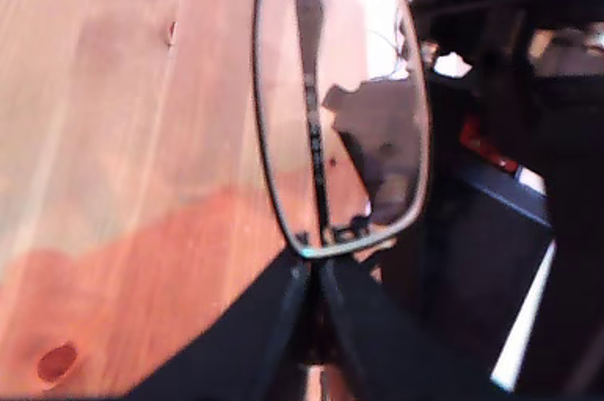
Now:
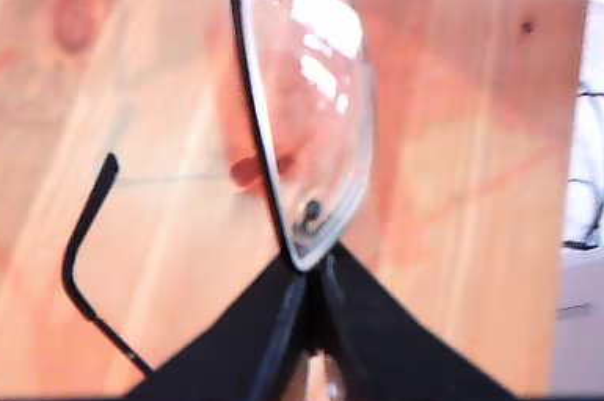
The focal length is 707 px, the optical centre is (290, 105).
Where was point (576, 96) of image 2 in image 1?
hidden
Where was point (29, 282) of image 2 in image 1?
out of view
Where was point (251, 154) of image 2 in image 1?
[60, 344]
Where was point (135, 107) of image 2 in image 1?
out of view
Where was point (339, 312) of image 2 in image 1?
on the gripper
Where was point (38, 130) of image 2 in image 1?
out of view
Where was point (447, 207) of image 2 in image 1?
hidden
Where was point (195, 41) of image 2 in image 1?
out of view
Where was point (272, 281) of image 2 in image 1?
on the gripper
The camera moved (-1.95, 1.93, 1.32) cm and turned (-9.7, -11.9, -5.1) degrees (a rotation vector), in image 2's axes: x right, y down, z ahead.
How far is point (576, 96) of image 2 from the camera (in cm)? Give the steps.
Match in image 1: hidden, so can't triangulate
Estimated depth ≈ 35.7 cm
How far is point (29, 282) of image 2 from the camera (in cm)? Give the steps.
Match in image 1: out of view, so can't triangulate
Estimated depth ≈ 26.2 cm
